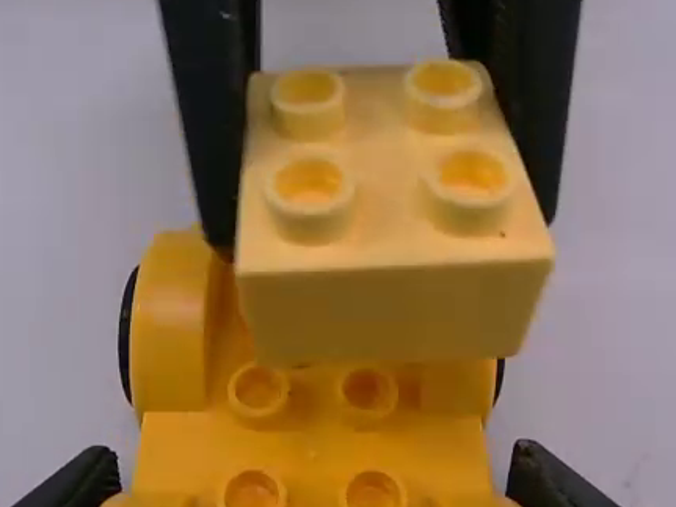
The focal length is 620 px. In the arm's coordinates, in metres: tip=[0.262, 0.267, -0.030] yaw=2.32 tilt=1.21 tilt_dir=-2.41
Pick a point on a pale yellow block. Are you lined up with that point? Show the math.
Pale yellow block: at (389, 206)
Going straight down, the gripper lands at: (310, 479)
Gap right in the image ~ 0.007 m
Gap up in the image ~ 0.009 m
Image right, in the arm's axes = (cos(yaw), sin(yaw)) = (cos(2.32), sin(2.32)) = (-0.681, 0.732)
Image up, in the arm's axes = (-sin(yaw), cos(yaw)) = (-0.732, -0.681)
Move = gap right * image right + gap up * image up = 0.007 * (-0.681, 0.732) + 0.009 * (-0.732, -0.681) = (-0.011, -0.001) m
Target = tip + move = (0.262, 0.267) + (-0.011, -0.001) = (0.251, 0.266) m
Distance to move = sqrt((-0.011)**2 + (-0.001)**2) = 0.011 m
Lined up (within 0.02 m)? 0.011 < 0.02, so yes
